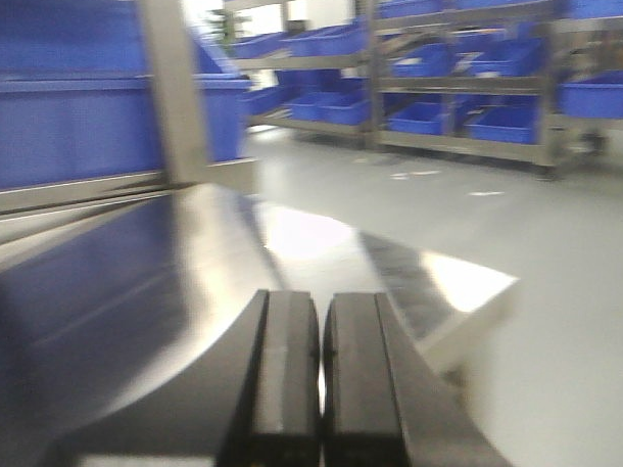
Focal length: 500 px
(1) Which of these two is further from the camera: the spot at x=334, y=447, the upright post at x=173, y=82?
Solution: The upright post at x=173, y=82
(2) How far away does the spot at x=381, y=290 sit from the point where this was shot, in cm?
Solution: Approx. 44.1 cm
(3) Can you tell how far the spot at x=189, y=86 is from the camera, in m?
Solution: Approx. 0.830 m
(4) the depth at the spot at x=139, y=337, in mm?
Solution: Approx. 389 mm
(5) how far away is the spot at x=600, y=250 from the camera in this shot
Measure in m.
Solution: Approx. 1.836 m
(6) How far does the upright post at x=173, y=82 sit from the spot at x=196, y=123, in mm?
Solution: Approx. 77 mm
